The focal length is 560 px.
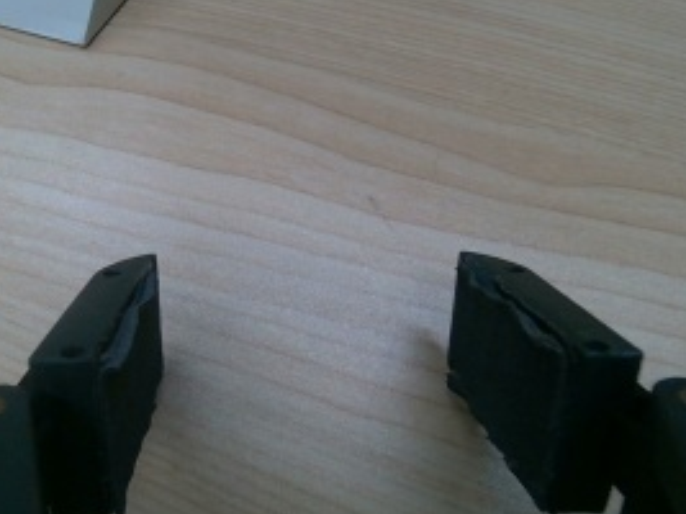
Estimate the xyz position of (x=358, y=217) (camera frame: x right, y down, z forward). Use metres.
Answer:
(0.003, -0.009, 0.126)

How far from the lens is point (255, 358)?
10.6 centimetres

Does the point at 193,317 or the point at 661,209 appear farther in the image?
the point at 661,209

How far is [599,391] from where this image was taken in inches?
2.74

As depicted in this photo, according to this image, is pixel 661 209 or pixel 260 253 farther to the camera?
pixel 661 209

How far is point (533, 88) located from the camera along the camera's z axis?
0.15 m

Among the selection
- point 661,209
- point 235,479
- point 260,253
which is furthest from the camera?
point 661,209

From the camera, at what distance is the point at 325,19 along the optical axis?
0.16m

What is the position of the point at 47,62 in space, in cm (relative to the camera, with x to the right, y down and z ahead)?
(-7.9, -5.2, 13.9)

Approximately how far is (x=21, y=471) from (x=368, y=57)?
135 mm

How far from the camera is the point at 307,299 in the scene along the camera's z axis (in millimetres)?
114

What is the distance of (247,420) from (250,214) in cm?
4.6

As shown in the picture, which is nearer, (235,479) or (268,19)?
(235,479)

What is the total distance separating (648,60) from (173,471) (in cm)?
16.3

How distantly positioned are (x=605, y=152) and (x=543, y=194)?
22 millimetres

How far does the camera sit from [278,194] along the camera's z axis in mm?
127

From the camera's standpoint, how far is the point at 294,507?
9.4 cm

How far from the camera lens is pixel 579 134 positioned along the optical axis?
0.15 metres

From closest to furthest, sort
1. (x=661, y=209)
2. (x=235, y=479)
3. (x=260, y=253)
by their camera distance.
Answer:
(x=235, y=479) → (x=260, y=253) → (x=661, y=209)

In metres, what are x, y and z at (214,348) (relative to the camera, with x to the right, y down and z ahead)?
(-0.025, 0.018, 0.106)

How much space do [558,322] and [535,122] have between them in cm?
8.9

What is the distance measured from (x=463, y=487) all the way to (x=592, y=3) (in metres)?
0.15

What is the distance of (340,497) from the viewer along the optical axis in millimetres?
96
